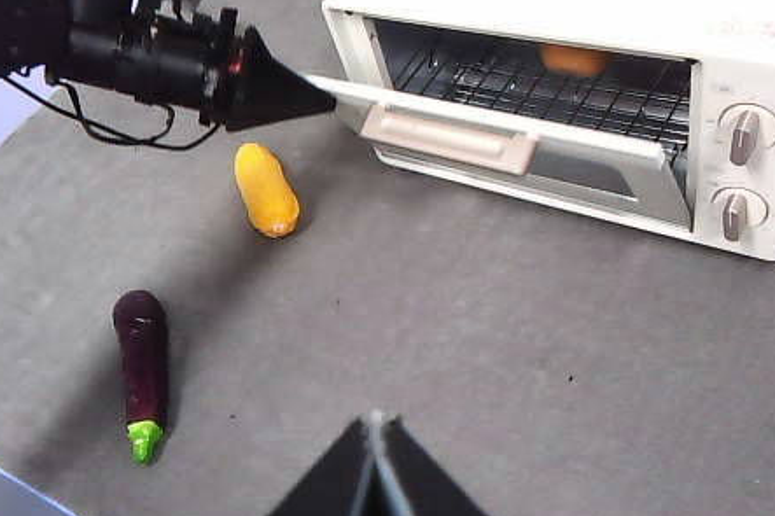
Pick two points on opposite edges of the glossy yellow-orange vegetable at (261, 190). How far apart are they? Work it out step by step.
True size ≈ 4.6 cm
Opposite edges: (241, 197), (286, 182)
Size in pixels = sqrt((286 - 241)^2 + (197 - 182)^2) = 47 px
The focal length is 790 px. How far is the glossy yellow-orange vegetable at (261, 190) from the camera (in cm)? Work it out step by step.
Depth = focal length * true size / size in pixels = 790 * 4.6 / 47 = 77.3 cm
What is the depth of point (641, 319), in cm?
61.1
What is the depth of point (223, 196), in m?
0.82
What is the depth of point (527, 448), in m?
0.57
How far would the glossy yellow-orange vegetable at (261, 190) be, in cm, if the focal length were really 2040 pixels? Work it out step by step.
Depth = focal length * true size / size in pixels = 2040 * 4.6 / 47 = 199.7 cm
